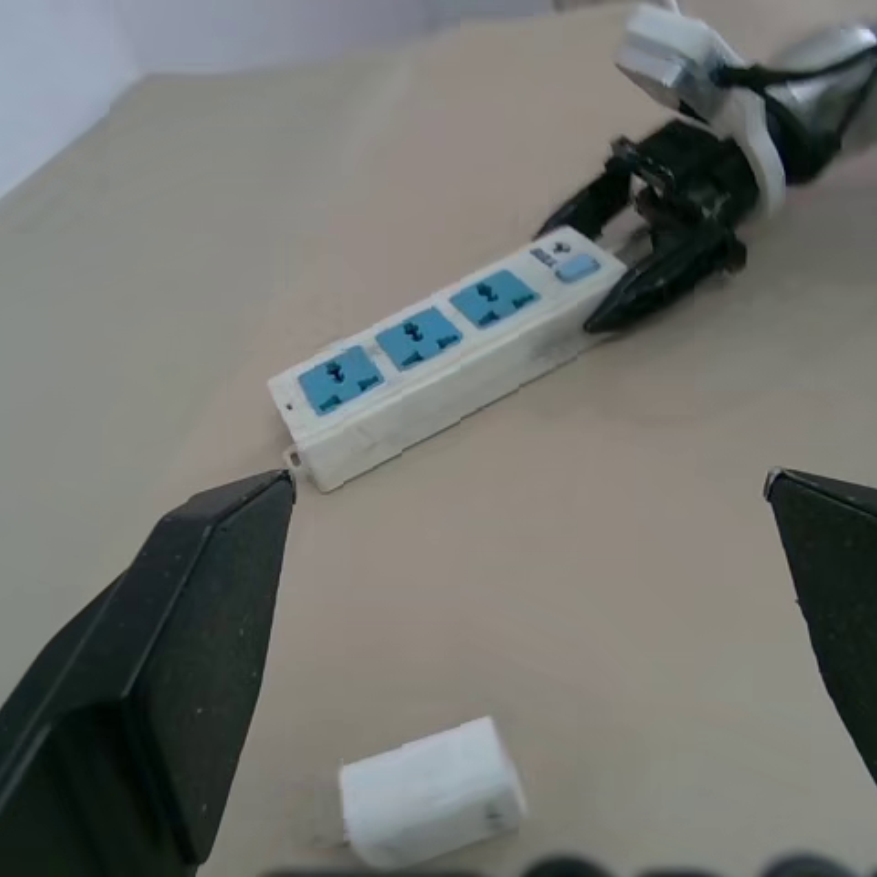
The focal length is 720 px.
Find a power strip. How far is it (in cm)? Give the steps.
Position in the image: (397, 382)
Opposite edges: (293, 437), (621, 263)
Size in pixels = √((621 - 293)² + (437 - 263)²) = 371 px
Physical size ≈ 17.8 cm
Distance = focal length · physical size / size in pixels = 720 · 17.8 / 371 = 34.5 cm
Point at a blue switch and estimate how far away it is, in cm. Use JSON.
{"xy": [580, 265], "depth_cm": 35.6}
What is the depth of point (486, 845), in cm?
22.0
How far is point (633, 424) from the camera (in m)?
0.325
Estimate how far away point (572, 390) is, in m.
0.349
